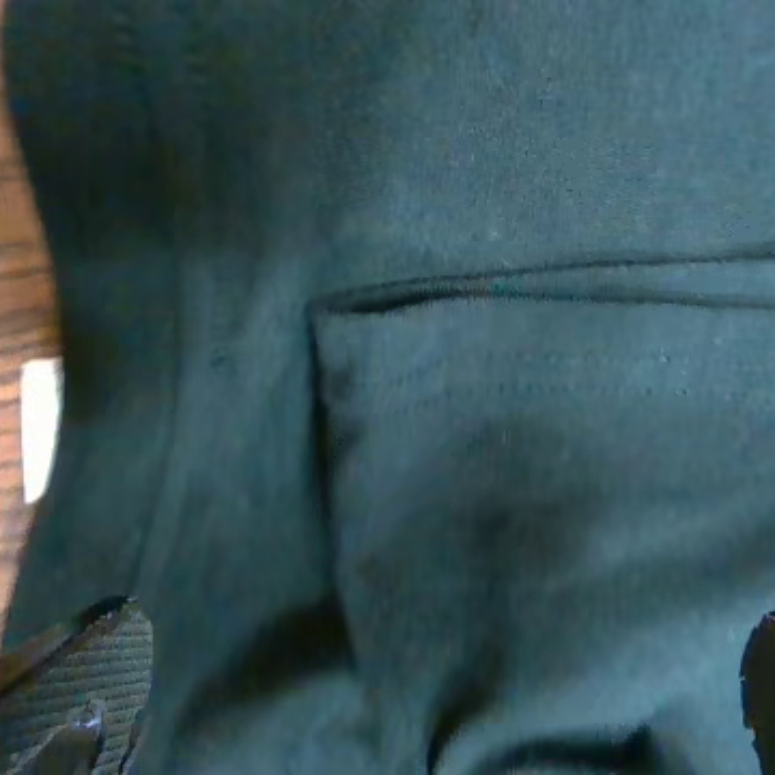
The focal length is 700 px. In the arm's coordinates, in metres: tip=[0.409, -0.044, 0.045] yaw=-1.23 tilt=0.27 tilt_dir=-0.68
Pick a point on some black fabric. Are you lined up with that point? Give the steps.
Black fabric: at (562, 375)
Going straight down, the gripper lands at: (391, 479)
Gap right in the image ≈ 0.035 m
Gap up in the image ≈ 0.021 m
Image right, in the arm's axes = (cos(yaw), sin(yaw)) = (cos(-1.23), sin(-1.23)) = (0.334, -0.942)
Image up, in the arm's axes = (-sin(yaw), cos(yaw)) = (0.942, 0.334)
Move = gap right * image right + gap up * image up = 0.035 * (0.334, -0.942) + 0.021 * (0.942, 0.334) = (0.031, -0.026) m
New position = tip + move = (0.409, -0.044) + (0.031, -0.026) = (0.440, -0.070) m
Distance to move = sqrt(0.031^2 + (-0.026)^2) = 0.040 m
Lined up (within 0.02 m)? 0.040 >= 0.02, so no
